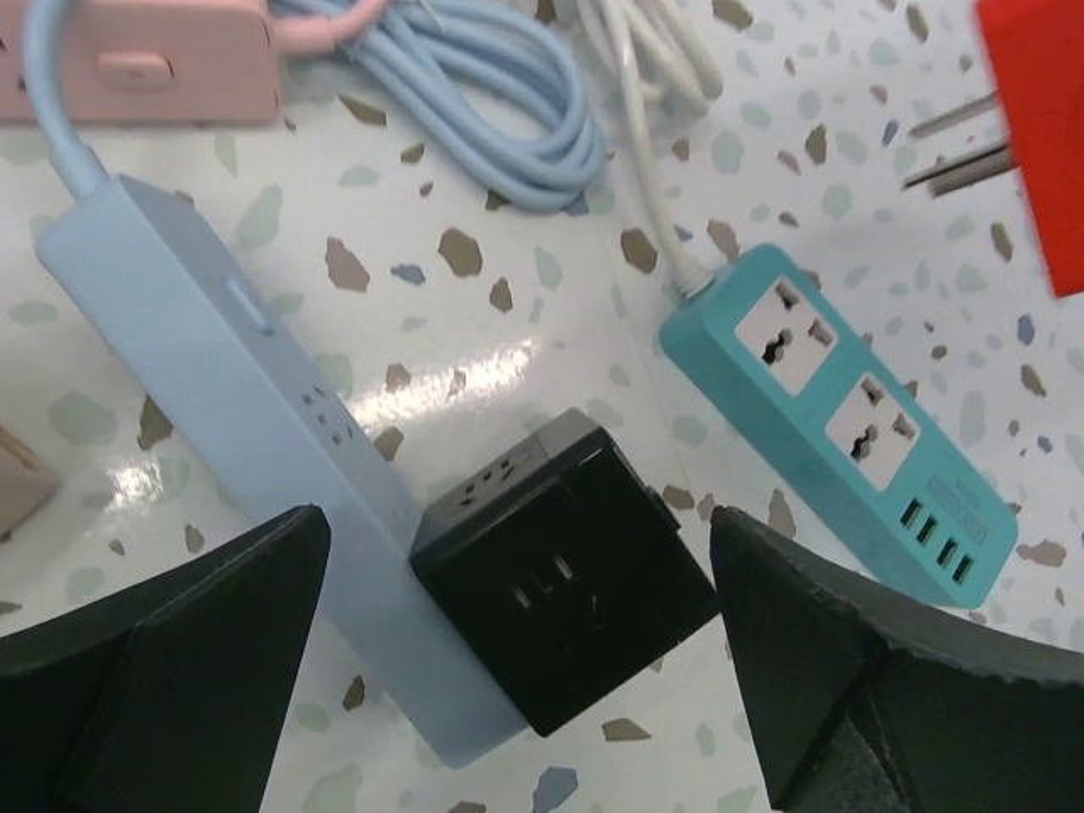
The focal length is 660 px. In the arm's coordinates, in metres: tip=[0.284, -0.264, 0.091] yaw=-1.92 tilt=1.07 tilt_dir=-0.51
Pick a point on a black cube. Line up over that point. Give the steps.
Black cube: at (563, 590)
Going straight down, the gripper lands at: (507, 522)
Offset right in the picture ≈ 0.014 m
Offset up in the picture ≈ -0.016 m
Picture right, in the arm's axes = (cos(yaw), sin(yaw)) = (cos(-1.92), sin(-1.92)) = (-0.342, -0.940)
Picture up, in the arm's axes = (-sin(yaw), cos(yaw)) = (0.940, -0.342)
Move = offset right · picture right + offset up · picture up = 0.014 · (-0.342, -0.940) + (-0.016) · (0.940, -0.342) = (-0.020, -0.008) m
Goal = tip + move = (0.284, -0.264) + (-0.020, -0.008) = (0.264, -0.272) m
Length of the move = √((-0.020)² + (-0.008)²) = 0.022 m
Lined up before the move (within 0.02 m)? 0.022 ≥ 0.02, so no
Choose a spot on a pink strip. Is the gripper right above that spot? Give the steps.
Pink strip: at (154, 70)
Going straight down, the gripper lands at: (507, 522)
Offset right in the picture ≈ -0.097 m
Offset up in the picture ≈ 0.127 m
Picture right, in the arm's axes = (cos(yaw), sin(yaw)) = (cos(-1.92), sin(-1.92)) = (-0.342, -0.940)
Picture up, in the arm's axes = (-sin(yaw), cos(yaw)) = (0.940, -0.342)
Move = offset right · picture right + offset up · picture up = -0.097 · (-0.342, -0.940) + 0.127 · (0.940, -0.342) = (0.153, 0.048) m
Goal = tip + move = (0.284, -0.264) + (0.153, 0.048) = (0.437, -0.216) m
Length of the move = √(0.153² + 0.048²) = 0.160 m
Lined up (within 0.02 m)? 0.160 ≥ 0.02, so no
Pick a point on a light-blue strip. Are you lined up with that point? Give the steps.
Light-blue strip: at (222, 409)
Going straight down, the gripper lands at: (507, 522)
Offset right in the picture ≈ -0.067 m
Offset up in the picture ≈ 0.026 m
Picture right, in the arm's axes = (cos(yaw), sin(yaw)) = (cos(-1.92), sin(-1.92)) = (-0.342, -0.940)
Picture up, in the arm's axes = (-sin(yaw), cos(yaw)) = (0.940, -0.342)
Move = offset right · picture right + offset up · picture up = -0.067 · (-0.342, -0.940) + 0.026 · (0.940, -0.342) = (0.047, 0.054) m
Goal = tip + move = (0.284, -0.264) + (0.047, 0.054) = (0.331, -0.210) m
Length of the move = √(0.047² + 0.054²) = 0.072 m
Lined up (within 0.02 m)? 0.072 ≥ 0.02, so no
